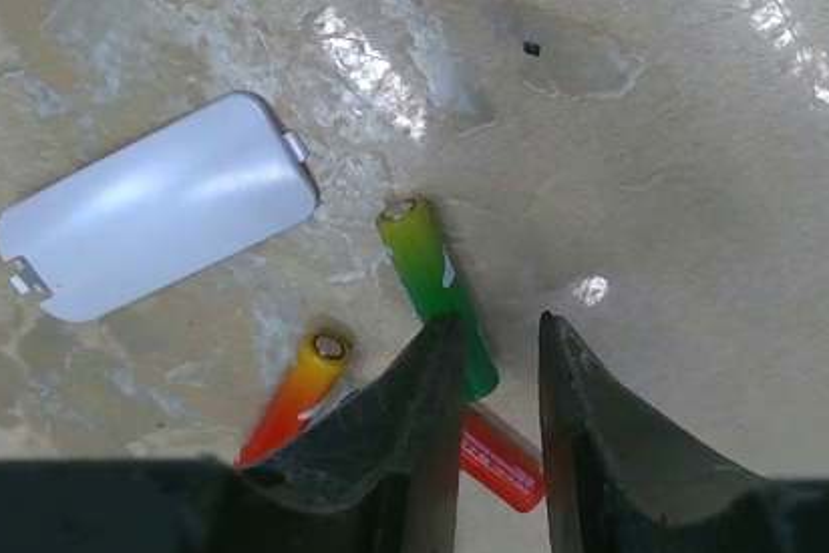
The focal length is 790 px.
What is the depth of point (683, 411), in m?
0.17
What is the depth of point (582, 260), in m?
0.16
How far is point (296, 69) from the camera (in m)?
0.14
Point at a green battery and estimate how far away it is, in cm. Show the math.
Location: (407, 224)
Edge pixels: (414, 310), (463, 290)
Size in the image = sqrt((463 - 414)^2 + (310 - 290)^2) = 53 px
True size ≈ 1.0 cm
Distance from the camera = focal length * true size / size in the image = 790 * 1.0 / 53 = 14.9 cm
